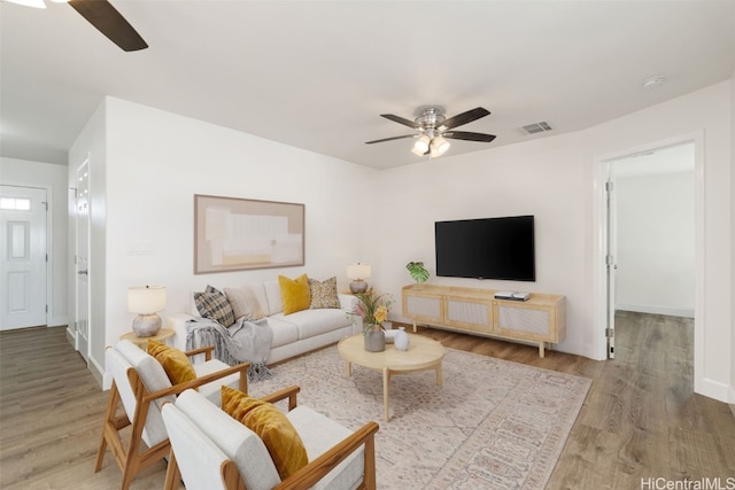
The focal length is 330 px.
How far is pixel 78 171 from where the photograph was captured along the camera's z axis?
4.09m

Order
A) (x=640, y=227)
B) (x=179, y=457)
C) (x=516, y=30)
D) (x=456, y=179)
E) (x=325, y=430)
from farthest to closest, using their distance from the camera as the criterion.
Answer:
1. (x=640, y=227)
2. (x=456, y=179)
3. (x=516, y=30)
4. (x=325, y=430)
5. (x=179, y=457)

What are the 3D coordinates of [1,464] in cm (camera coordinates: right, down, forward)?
(-233, 140, 208)

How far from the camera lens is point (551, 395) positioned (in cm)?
291

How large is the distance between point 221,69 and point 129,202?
1663mm

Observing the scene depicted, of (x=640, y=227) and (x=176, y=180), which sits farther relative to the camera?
(x=640, y=227)

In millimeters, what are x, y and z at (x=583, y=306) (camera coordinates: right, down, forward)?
(2649, 759, 3992)

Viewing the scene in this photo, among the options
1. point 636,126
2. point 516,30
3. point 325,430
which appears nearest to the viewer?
point 325,430

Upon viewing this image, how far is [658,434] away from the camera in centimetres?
230

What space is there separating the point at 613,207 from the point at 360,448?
4.03 m

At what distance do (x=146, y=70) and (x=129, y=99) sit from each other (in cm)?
74

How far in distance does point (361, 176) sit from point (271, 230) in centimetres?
209

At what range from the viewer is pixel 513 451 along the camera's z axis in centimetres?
215

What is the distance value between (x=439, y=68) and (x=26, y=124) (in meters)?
4.57

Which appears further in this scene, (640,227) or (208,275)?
(640,227)

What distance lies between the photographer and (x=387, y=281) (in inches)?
236

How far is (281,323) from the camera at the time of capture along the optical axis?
12.3 ft

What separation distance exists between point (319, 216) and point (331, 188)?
51 centimetres

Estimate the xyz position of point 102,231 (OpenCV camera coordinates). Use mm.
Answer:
(-2567, -134, 3164)

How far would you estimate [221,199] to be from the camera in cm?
387

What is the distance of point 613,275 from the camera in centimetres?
390

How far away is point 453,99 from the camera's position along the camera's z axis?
304cm

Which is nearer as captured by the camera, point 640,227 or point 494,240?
point 494,240
